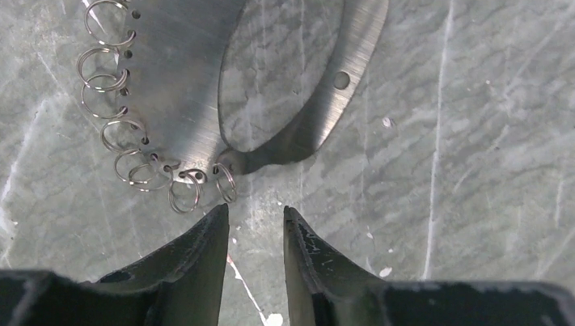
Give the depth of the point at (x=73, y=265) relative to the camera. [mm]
208 mm.
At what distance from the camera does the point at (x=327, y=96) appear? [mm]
188 mm.
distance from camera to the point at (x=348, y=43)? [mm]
181 mm.
